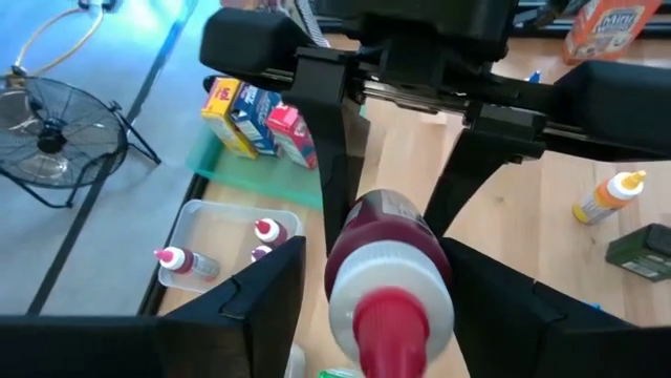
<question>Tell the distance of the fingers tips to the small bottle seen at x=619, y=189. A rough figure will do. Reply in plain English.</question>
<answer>Close to 397 millimetres.</answer>
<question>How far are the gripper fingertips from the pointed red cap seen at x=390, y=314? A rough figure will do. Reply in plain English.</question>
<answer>45 millimetres away.</answer>
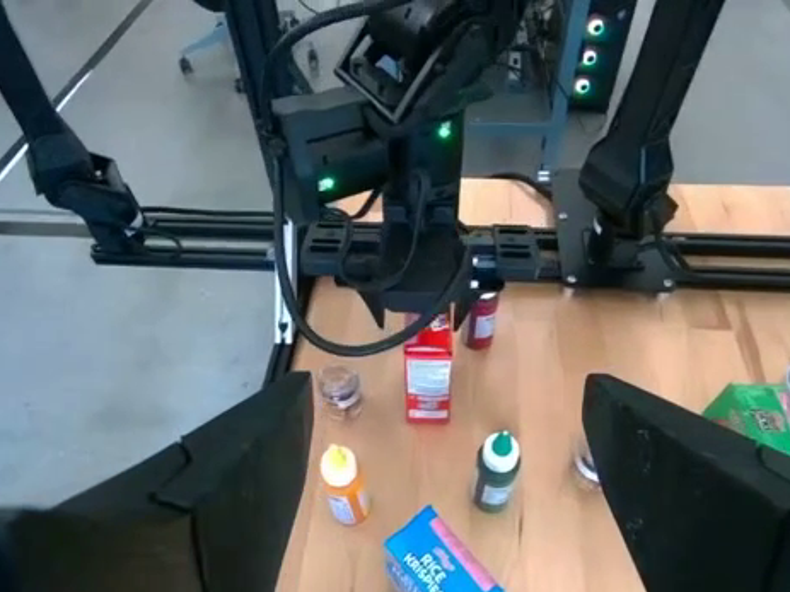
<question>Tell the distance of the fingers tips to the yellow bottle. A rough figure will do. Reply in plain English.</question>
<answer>Close to 365 millimetres.</answer>
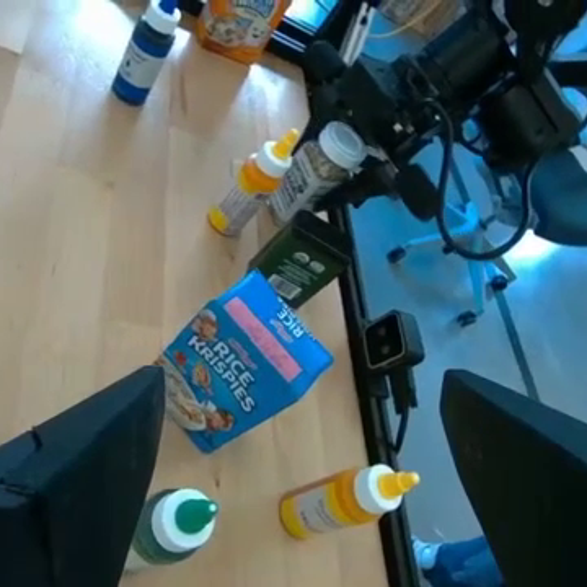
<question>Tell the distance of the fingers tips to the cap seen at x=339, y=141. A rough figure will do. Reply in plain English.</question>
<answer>Close to 394 millimetres.</answer>
